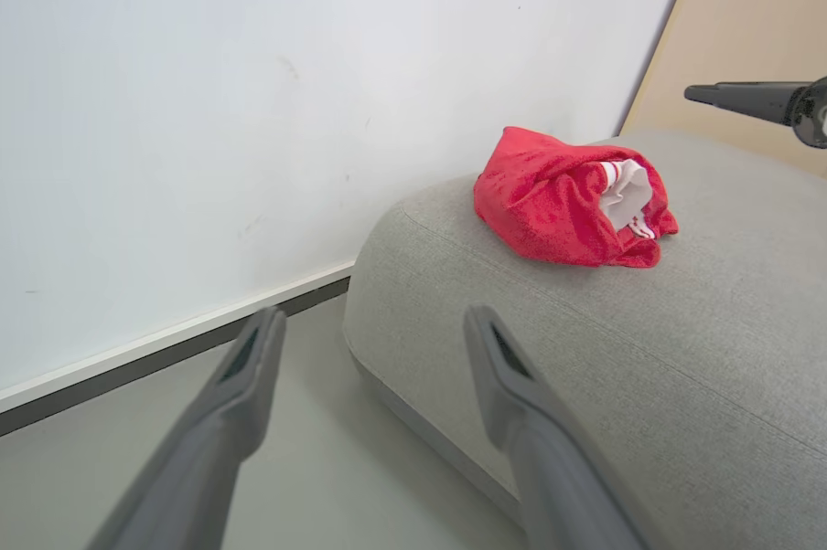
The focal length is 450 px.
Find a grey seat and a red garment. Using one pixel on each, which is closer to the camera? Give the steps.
Grey seat: at (717, 357), depth ≈ 36.6 cm
Red garment: at (551, 188), depth ≈ 42.5 cm
Compare the depths: 36.6 < 42.5
Answer: grey seat
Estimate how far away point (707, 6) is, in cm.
118.4
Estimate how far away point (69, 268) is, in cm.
53.1
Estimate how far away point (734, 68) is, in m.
1.185
